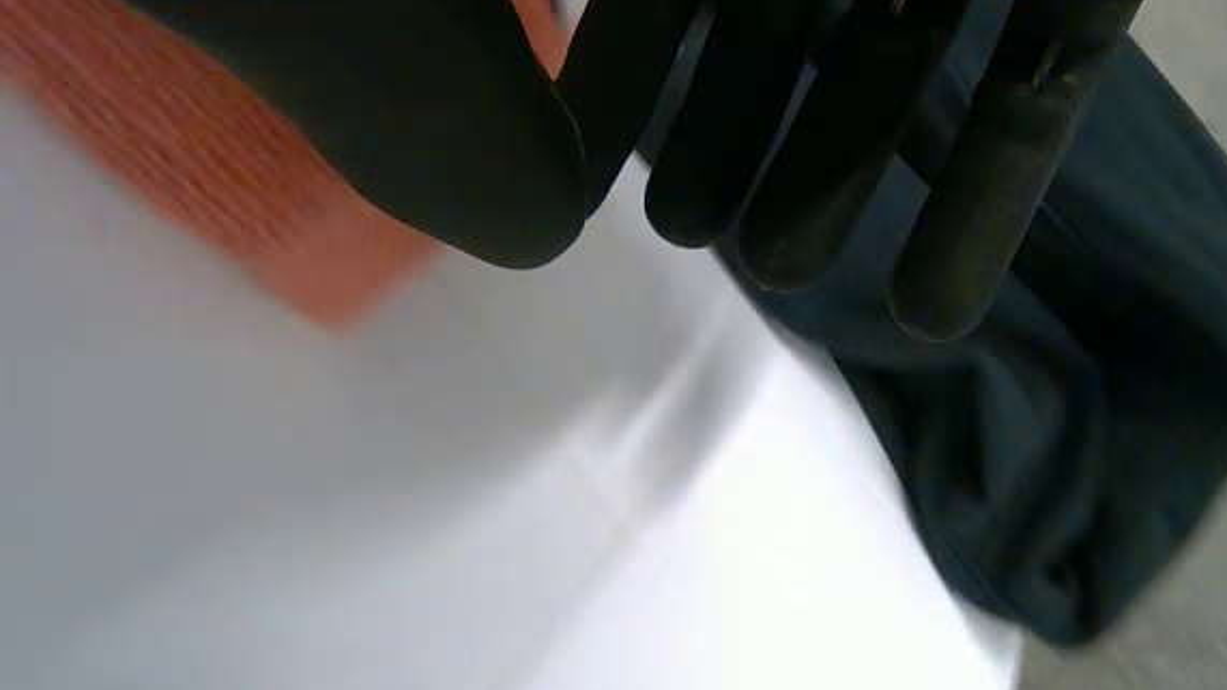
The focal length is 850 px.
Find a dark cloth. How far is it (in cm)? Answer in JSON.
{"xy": [1062, 441], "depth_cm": 21.8}
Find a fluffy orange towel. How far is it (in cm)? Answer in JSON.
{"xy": [179, 130], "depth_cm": 12.0}
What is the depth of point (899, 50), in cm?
12.9
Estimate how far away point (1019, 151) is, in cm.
12.1
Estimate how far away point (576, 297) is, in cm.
17.1
